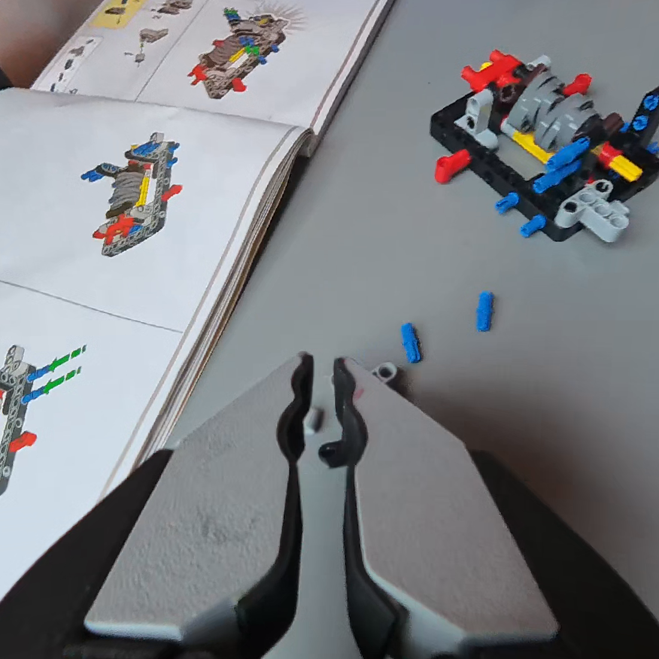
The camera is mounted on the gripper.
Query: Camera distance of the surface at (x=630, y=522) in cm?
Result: 14.8cm.
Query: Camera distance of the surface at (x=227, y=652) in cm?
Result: 6.2cm.
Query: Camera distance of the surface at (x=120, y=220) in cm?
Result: 24.5cm.
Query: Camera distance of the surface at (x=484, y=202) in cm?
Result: 22.9cm.
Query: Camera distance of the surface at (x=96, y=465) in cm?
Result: 17.9cm.
